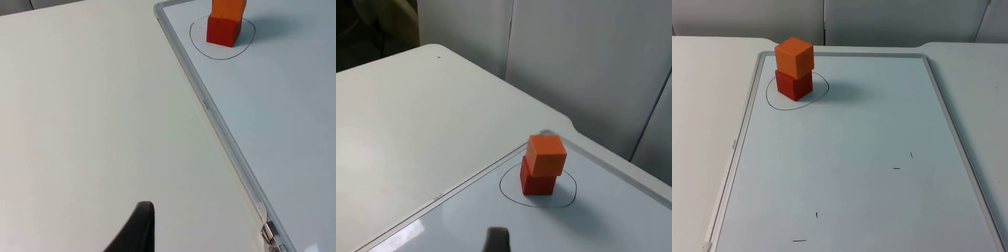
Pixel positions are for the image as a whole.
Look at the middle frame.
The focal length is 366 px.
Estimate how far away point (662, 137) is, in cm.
72.9
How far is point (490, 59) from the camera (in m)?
1.021
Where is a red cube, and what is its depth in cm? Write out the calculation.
Pixel: (536, 182)
Edge pixels: (520, 174), (555, 181)
Size in the image = √((555 − 520)² + (181 − 174)²) = 36 px
Actual size ≈ 6.2 cm
Distance = focal length × actual size / size in the image = 366 × 6.2 / 36 = 63.0 cm
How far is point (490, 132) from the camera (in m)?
0.768
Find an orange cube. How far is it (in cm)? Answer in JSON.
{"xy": [546, 155], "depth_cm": 56.6}
